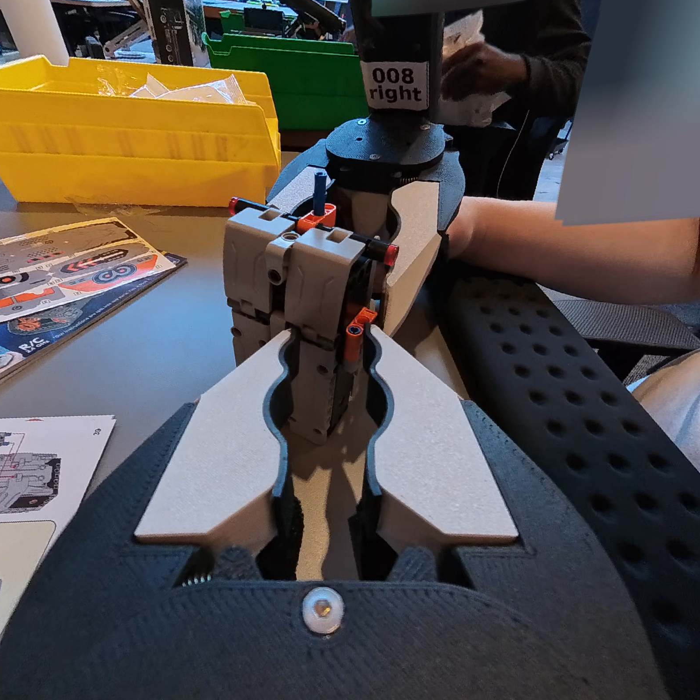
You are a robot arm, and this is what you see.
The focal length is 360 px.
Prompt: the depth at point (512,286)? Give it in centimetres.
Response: 30.6

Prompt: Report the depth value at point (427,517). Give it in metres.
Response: 0.065

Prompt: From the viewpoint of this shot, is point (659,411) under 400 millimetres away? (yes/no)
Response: Yes

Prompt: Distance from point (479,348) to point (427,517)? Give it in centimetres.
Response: 19.9

